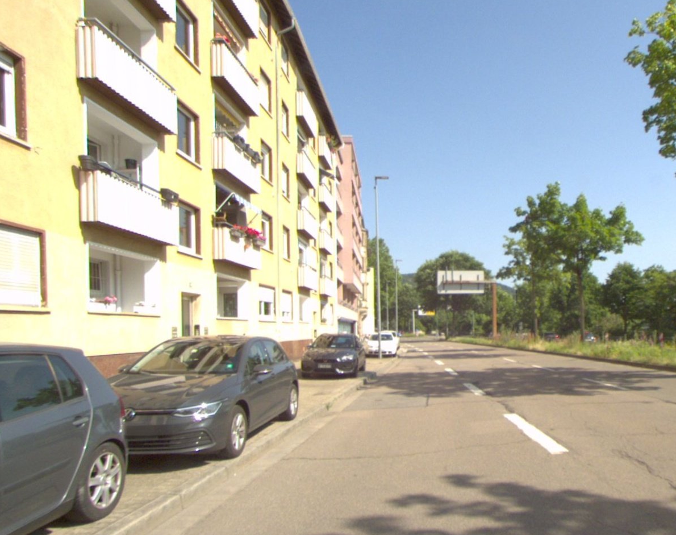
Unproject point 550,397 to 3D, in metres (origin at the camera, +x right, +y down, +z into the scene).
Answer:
(4.97, 2.97, 11.03)

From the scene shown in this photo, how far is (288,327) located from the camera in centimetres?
2387

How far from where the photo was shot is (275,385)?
322 inches

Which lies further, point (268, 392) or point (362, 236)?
point (362, 236)

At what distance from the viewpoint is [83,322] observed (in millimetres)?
11259

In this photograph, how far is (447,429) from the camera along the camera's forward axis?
8186 mm

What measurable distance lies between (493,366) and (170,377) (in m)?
15.9

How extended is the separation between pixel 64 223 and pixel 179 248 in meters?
5.63

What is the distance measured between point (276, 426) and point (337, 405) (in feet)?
9.62

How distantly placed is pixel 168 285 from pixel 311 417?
6.09 meters

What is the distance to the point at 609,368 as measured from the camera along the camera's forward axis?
17.0m

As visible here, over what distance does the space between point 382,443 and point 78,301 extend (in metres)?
6.76

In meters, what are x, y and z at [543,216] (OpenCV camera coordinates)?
(12.34, -3.08, 29.38)

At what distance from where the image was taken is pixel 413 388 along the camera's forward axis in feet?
49.0

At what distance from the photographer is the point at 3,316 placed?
31.0 feet

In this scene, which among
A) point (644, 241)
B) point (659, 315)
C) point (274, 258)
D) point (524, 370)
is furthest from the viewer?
point (659, 315)

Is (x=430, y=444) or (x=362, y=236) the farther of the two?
(x=362, y=236)

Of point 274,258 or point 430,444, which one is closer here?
point 430,444

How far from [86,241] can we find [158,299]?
2.68 m

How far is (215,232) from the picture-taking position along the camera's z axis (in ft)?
55.3

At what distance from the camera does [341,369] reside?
1633cm

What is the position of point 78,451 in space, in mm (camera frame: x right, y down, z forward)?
(-1906, 1419, 4305)

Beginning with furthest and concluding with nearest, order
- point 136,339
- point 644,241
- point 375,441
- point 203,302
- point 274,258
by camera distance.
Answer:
point 644,241 → point 274,258 → point 203,302 → point 136,339 → point 375,441
